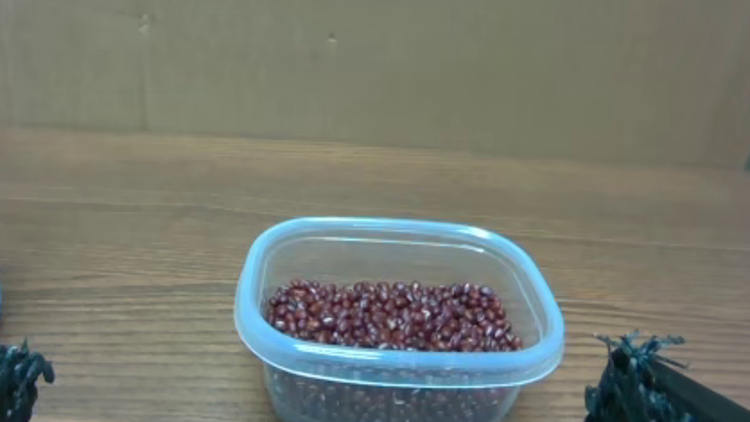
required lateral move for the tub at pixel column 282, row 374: left
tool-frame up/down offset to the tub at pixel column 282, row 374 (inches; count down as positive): 5.0
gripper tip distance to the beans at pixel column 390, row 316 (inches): 8.9
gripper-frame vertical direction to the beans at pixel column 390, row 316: down
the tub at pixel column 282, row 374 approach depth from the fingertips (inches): 5.1
